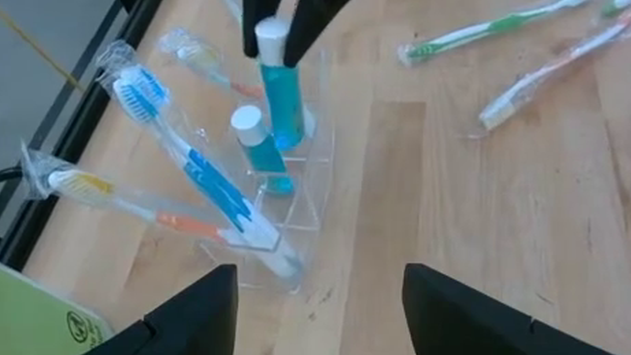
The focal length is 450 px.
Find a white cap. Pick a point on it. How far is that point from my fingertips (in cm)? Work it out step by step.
Where the fingertips would meet: at (318, 279), depth ≈ 11.0 cm
White cap: at (271, 28), depth ≈ 25.6 cm
Ahead = object depth - fingertip depth = 25.6 - 11.0 = 14.6 cm
Right of the fingertips ≈ -1.3 cm
Down from the fingertips ≈ -11.9 cm
Total distance = sqrt(ahead^2 + right^2 + down^2) = sqrt(14.6^2 + (-1.3)^2 + (-11.9)^2) = 18.9 cm
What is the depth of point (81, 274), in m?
0.39
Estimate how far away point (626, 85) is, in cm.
36.4
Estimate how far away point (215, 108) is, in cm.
46.1
